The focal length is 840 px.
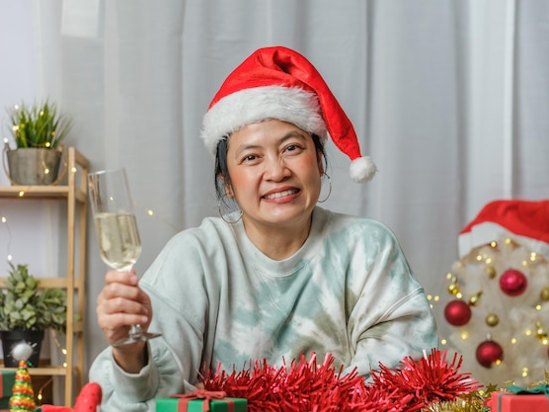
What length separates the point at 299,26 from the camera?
2.71m

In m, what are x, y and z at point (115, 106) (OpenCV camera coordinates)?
(-0.50, -0.31, 2.59)

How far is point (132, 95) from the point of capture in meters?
2.60

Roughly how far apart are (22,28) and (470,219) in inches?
64.0

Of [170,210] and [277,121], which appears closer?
[277,121]

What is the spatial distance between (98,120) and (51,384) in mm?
862

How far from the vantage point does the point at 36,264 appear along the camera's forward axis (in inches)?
107

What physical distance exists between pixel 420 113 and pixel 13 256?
55.5 inches

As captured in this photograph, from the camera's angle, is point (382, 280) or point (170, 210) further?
point (170, 210)

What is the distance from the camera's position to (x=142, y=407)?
1.19 metres

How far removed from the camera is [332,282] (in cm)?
164

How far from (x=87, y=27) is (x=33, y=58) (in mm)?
238

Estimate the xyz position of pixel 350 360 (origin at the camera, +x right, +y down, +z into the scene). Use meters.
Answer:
(0.15, 0.30, 1.62)

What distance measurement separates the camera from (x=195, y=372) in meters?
1.46

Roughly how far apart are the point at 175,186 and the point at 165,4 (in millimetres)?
572

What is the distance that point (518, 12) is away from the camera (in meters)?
2.86

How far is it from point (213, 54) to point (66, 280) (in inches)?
33.6

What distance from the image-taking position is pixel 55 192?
2485 mm

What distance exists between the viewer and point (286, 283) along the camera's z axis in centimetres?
164

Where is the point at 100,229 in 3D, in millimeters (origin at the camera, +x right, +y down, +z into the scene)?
(-216, 29, 1033)

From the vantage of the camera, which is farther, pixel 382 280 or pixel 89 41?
pixel 89 41
